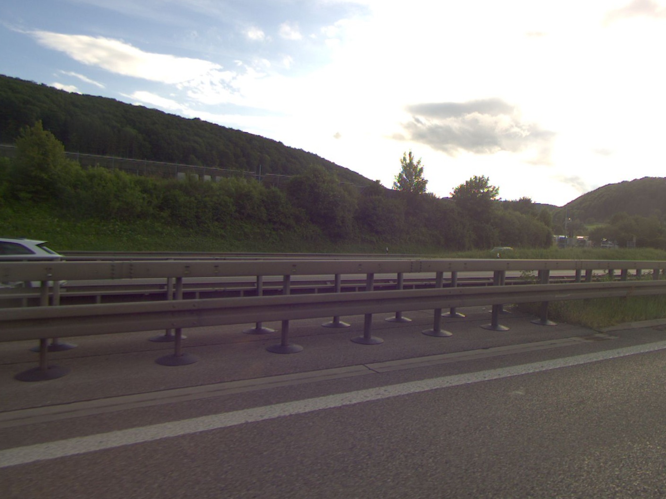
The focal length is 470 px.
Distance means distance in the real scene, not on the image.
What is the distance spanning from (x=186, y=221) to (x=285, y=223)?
881 cm

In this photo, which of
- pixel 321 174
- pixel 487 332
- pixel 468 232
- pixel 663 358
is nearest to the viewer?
pixel 663 358

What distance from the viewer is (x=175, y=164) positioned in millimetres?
45199

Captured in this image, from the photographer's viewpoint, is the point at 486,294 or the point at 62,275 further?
the point at 486,294

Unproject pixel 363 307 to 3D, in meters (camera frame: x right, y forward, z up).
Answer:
(0.43, 6.46, -0.78)

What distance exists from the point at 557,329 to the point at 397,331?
296 centimetres

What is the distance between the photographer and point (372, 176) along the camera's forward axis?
55.4m

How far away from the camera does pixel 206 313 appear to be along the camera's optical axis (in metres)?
5.58

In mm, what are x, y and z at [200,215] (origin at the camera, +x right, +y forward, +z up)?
(-10611, 38861, 2678)

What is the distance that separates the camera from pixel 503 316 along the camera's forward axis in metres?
8.93

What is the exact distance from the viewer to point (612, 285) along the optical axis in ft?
30.5

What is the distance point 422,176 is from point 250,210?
22525 millimetres

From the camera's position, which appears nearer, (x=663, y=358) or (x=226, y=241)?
(x=663, y=358)

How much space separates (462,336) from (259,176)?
45061 mm

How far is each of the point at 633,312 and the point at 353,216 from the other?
40.1 metres

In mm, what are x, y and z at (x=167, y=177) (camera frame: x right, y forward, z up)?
(-14506, 42662, 6108)

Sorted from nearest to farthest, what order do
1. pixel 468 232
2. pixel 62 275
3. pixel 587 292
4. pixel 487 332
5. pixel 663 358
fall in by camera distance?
pixel 62 275 → pixel 663 358 → pixel 487 332 → pixel 587 292 → pixel 468 232

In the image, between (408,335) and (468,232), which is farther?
(468,232)

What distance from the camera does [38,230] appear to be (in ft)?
108

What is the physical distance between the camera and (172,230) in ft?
123

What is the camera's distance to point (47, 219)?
1335 inches

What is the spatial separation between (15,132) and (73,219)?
6.59 meters

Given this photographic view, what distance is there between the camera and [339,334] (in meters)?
7.16
